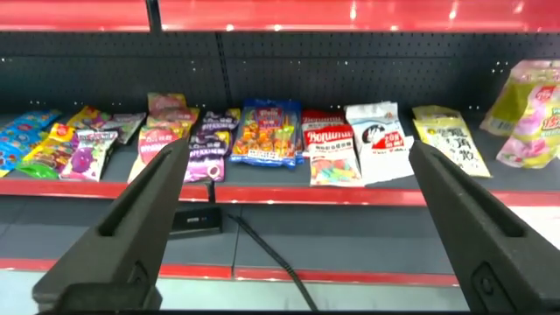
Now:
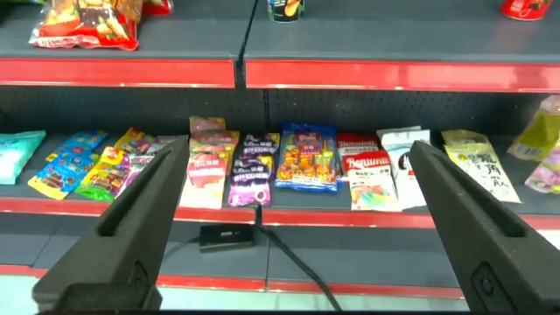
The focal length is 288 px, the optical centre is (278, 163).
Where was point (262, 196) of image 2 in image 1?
[215, 172]
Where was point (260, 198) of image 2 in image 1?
[213, 173]
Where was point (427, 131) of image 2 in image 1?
[395, 104]
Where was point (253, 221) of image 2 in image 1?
[206, 199]
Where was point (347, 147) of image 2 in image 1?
[311, 123]
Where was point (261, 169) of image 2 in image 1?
[217, 145]
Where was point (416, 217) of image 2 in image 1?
[381, 193]
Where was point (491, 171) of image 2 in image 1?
[461, 144]
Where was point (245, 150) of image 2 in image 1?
[203, 127]
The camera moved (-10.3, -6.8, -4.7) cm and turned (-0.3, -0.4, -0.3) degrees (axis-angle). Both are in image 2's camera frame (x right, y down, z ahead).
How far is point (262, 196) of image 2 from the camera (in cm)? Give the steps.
In image 1: (215, 172)
Lens distortion: small
With the camera's turn undone = (215, 172) rotated by (0.3, 0.4, 0.3) degrees = (217, 170)
Parallax in x = 217 − 262 = -45 px
Pixels from centre = 217 − 278 = -61 px
Depth = (focal length × move right − pixels from centre × move ahead) ÷ parallax = (288 × (-10.3) − (-61) × (-4.7)) ÷ (-45) = (-2966.4 − 286.7) ÷ (-45) = -3253.1 ÷ (-45) = 72.3 cm
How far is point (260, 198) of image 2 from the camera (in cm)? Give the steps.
In image 1: (213, 173)
Lens distortion: small
With the camera's turn undone = (213, 173) rotated by (0.3, 0.4, 0.3) degrees = (215, 171)
Parallax in x = 215 − 260 = -45 px
Pixels from centre = 215 − 278 = -63 px
Depth = (focal length × move right − pixels from centre × move ahead) ÷ parallax = (288 × (-10.3) − (-63) × (-4.7)) ÷ (-45) = (-2966.4 − 296.1) ÷ (-45) = -3262.5 ÷ (-45) = 72.5 cm
